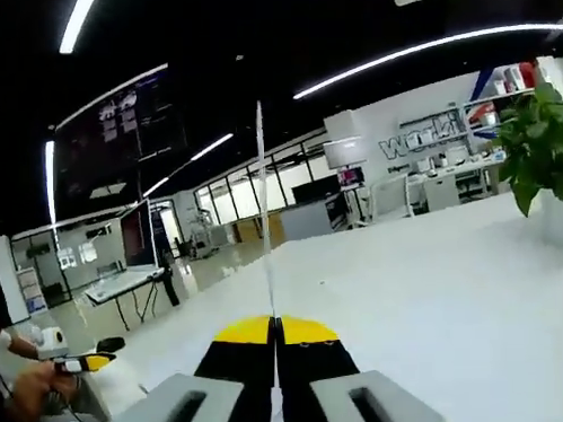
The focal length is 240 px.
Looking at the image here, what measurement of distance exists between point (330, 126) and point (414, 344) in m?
5.56

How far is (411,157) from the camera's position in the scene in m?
4.45

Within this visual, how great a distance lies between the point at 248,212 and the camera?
19.205ft

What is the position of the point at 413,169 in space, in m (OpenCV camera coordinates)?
(2.778, -0.870, 4.404)

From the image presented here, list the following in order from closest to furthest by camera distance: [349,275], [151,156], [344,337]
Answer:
[344,337], [349,275], [151,156]

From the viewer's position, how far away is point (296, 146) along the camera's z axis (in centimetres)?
583.6

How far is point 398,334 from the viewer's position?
0.30 metres

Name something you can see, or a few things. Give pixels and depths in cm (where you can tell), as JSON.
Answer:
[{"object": "sheet", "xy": [265, 230]}, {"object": "potted plant", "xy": [561, 150]}, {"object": "table", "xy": [454, 284], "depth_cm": 35.9}]

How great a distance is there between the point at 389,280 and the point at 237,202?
5.60m

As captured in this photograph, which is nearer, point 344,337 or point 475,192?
point 344,337

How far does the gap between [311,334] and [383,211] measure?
2.15m

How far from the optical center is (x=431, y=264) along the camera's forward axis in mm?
485

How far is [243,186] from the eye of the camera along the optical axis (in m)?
5.82

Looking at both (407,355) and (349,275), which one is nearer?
(407,355)

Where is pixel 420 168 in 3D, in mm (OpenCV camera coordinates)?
(2732, -836, 4061)

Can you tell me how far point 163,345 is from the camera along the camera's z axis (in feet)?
1.53

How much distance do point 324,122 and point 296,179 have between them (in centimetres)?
161.3

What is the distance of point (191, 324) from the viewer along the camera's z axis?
57.5 cm
